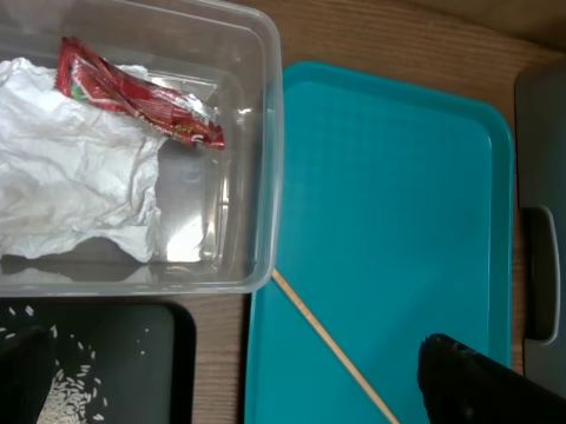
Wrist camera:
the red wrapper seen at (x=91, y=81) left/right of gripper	left
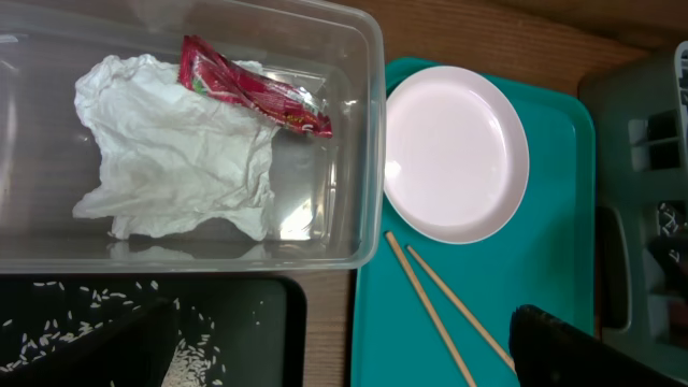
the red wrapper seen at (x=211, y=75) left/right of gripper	left
